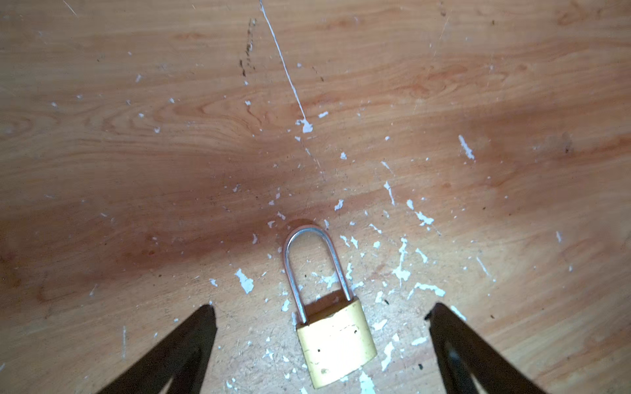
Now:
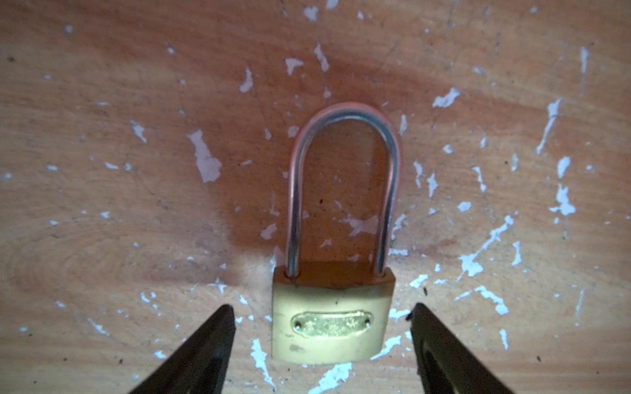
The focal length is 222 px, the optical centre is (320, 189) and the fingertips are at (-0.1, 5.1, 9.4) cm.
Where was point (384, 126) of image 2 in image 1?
[316, 229]
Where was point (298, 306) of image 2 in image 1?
[314, 338]
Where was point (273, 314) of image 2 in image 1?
[305, 356]
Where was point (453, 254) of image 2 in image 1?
[387, 272]
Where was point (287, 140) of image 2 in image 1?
[279, 254]
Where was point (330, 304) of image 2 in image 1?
[330, 328]
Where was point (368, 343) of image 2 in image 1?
[365, 348]
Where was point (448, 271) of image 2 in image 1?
[391, 283]
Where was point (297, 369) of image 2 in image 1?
out of view
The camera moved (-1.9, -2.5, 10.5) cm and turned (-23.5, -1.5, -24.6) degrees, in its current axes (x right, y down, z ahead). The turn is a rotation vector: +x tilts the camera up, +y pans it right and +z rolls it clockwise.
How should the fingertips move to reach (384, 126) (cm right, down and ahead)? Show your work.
Same point in image 1: (316, 229)
Lens distortion: small
Corrected for the turn = (316, 229) rotated by (23.5, 1.5, 24.6) degrees = (325, 135)
Parallax in x = 325 - 384 = -59 px
Pixels from centre = 325 - 320 = 5 px
Depth = (focal length × move right - pixels from centre × move ahead) / parallax = (222 × (-1.9) - 5 × 10.5) / (-59) = (-421.8 - 52.5) / (-59) = -474.3 / (-59) = 8.0 cm
Right of the camera ≈ 2.3 cm
Down from the camera ≈ -2.1 cm
Offset = (right, down, depth) - fingertips = (2.3, -2.1, 8.0) - (-0.1, 5.1, 9.4) = (2.4, -7.2, -1.4) cm
If I closed now, would that point be between the fingertips? no
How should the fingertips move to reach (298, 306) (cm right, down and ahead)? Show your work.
Same point in image 1: (314, 338)
Lens distortion: small
Corrected for the turn = (314, 338) rotated by (23.5, 1.5, 24.6) degrees = (286, 220)
Parallax in y = 220 - 306 = -86 px
Pixels from centre = 220 - 189 = 31 px
Depth = (focal length × move down - pixels from centre × move ahead) / parallax = (222 × (-2.5) - 31 × 10.5) / (-86) = (-555 - 325.5) / (-86) = -880.5 / (-86) = 10.2 cm
Right of the camera ≈ -1.0 cm
Down from the camera ≈ 5.0 cm
Offset = (right, down, depth) - fingertips = (-1.0, 5.0, 10.2) - (-0.1, 5.1, 9.4) = (-0.9, -0.1, 0.8) cm
If I closed now, would that point be between the fingertips? maybe
